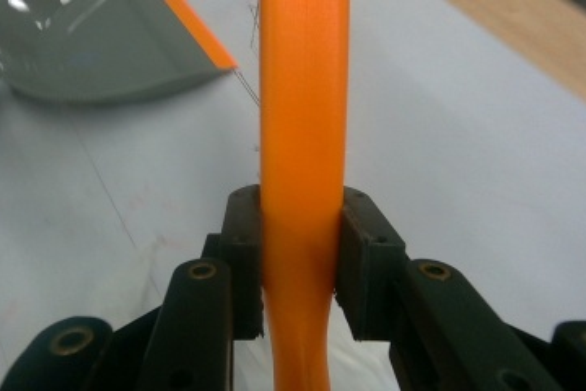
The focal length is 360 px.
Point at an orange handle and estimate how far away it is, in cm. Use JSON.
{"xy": [305, 25], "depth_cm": 8.2}
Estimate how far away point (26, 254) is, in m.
0.223
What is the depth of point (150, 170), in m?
0.239
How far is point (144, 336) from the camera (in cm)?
6.7
